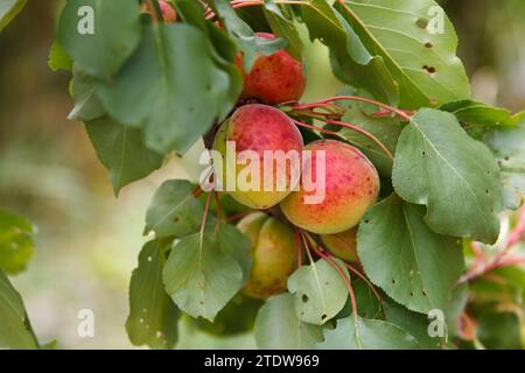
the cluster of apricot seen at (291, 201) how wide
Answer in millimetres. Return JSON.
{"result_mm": 65}

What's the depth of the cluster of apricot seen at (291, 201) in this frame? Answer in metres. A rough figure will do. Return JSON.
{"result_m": 0.47}

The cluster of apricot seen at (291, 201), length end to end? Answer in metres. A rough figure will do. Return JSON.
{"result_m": 0.12}

